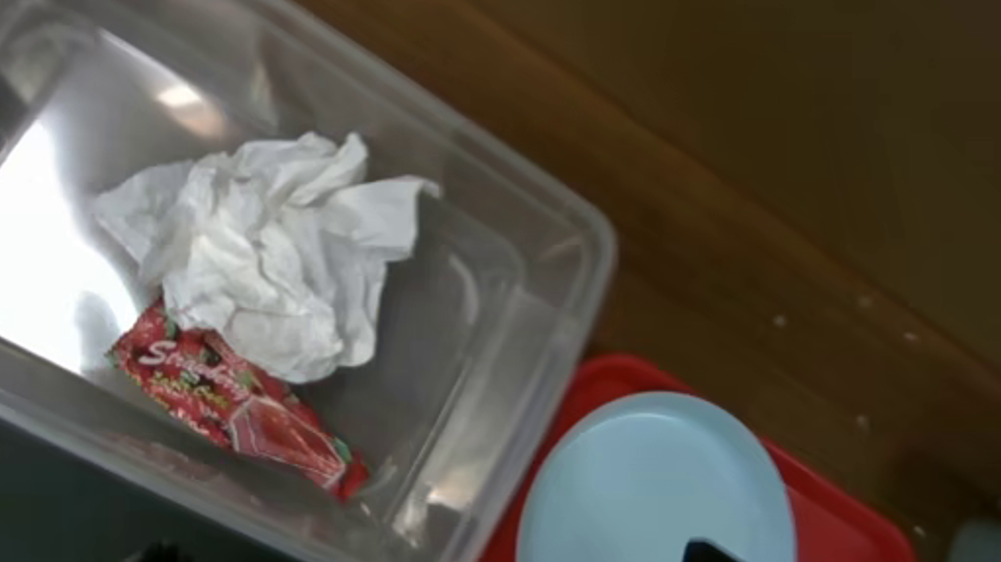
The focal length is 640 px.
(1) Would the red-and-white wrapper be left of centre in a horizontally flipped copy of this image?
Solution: No.
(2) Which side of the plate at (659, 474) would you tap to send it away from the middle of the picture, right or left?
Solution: Left.
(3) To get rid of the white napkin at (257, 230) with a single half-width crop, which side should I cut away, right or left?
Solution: Left.
